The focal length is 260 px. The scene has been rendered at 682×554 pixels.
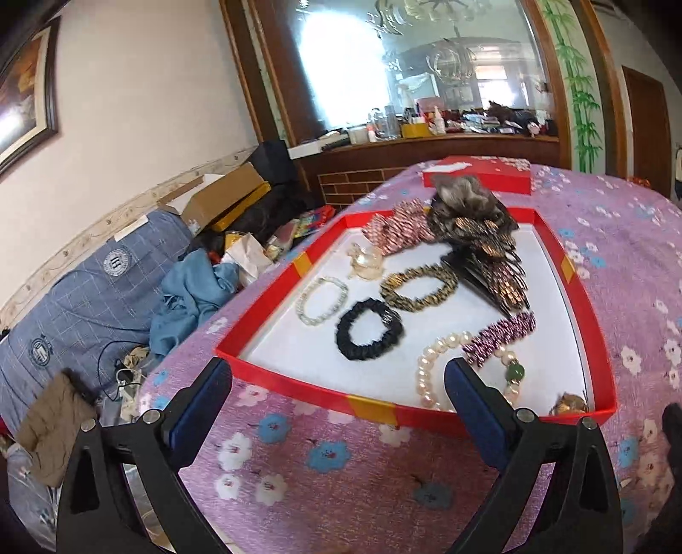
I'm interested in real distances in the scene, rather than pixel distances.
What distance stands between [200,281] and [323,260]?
667 millimetres

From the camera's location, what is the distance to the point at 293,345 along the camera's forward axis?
20.6cm

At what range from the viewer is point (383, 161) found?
3.158ft

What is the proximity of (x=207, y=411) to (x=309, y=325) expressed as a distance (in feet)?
0.474

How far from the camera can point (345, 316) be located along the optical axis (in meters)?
0.210

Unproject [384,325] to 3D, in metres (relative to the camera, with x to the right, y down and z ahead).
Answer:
(0.035, 0.031, 0.195)

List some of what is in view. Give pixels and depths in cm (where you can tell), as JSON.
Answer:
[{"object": "dark sequined hair clip", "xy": [490, 260], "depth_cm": 17.1}, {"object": "black scrunchie", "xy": [370, 335], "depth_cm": 19.3}, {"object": "flowered purple tablecloth", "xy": [324, 460], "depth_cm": 11.9}, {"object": "pale bead bracelet", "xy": [322, 301]}, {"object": "red tray", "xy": [299, 386], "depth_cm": 14.3}, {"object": "green bead", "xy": [515, 372], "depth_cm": 12.4}]

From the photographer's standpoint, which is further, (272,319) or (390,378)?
(272,319)

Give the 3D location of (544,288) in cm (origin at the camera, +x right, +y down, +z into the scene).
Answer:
(18.1, 0.3, 17.9)

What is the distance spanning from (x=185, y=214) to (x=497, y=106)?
130.9cm

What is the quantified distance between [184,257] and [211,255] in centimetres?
21.2

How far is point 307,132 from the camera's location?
1.248 m

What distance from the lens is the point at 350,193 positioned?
1.171 meters

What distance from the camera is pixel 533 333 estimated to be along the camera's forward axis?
0.487 feet

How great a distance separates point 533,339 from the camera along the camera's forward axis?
0.474 ft

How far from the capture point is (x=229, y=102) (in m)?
1.303

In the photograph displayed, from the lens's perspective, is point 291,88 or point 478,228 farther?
point 291,88

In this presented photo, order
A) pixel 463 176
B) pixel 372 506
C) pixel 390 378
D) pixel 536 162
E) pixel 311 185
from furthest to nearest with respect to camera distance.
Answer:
pixel 311 185, pixel 536 162, pixel 463 176, pixel 390 378, pixel 372 506
